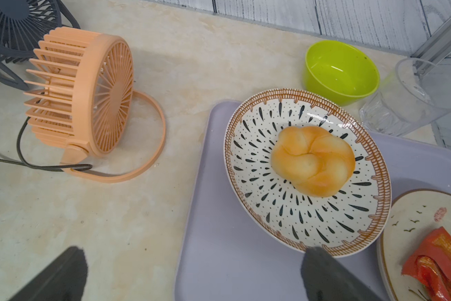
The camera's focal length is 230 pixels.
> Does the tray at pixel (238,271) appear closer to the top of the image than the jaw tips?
no
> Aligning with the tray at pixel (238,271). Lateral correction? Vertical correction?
4.5 cm to the right and 16.1 cm down
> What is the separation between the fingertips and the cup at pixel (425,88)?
about 39.5 cm
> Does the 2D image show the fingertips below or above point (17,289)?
above
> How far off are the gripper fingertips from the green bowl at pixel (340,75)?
about 41.1 cm
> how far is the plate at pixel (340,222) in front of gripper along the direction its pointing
about 12.7 cm
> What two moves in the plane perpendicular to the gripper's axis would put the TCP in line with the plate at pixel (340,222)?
16.4 cm to the right and 13.0 cm down
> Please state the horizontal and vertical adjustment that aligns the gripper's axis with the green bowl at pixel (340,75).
24.6 cm to the right and 3.0 cm down
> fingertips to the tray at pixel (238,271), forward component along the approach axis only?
about 9.2 cm
